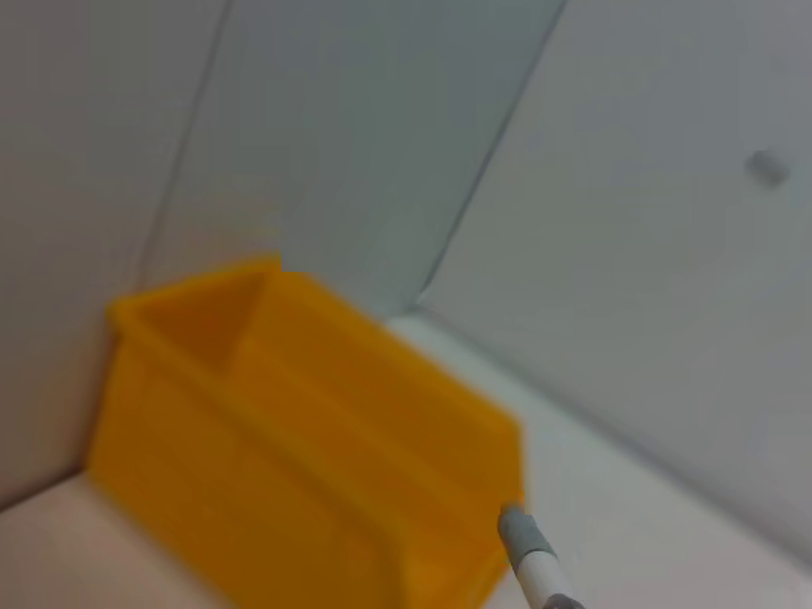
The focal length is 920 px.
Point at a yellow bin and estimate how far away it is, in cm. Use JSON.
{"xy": [306, 460], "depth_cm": 41.7}
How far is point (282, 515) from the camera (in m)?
0.43
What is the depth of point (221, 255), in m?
0.52
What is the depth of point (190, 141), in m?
0.44
